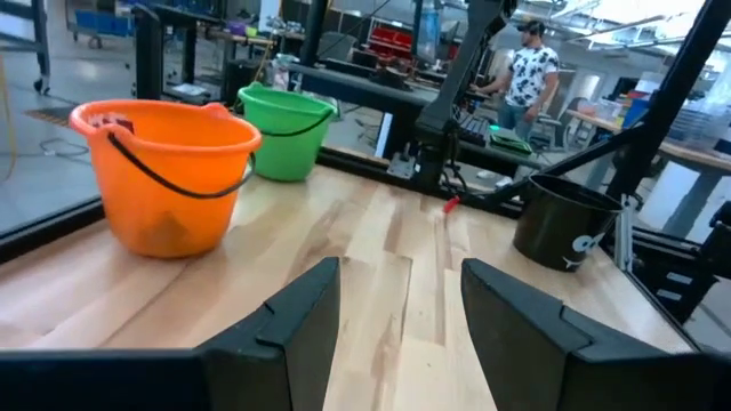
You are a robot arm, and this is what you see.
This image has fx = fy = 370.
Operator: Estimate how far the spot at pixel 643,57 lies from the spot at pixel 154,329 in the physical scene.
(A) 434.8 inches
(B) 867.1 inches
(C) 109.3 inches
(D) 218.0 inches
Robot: (D)
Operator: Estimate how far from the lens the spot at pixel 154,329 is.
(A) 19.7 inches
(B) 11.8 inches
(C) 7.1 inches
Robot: (B)
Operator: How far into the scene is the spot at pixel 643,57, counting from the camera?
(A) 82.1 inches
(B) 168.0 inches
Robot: (B)
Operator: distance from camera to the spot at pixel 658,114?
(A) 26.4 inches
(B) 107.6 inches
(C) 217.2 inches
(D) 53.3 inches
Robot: (A)
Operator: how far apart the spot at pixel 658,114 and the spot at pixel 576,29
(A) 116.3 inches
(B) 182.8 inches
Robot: (B)
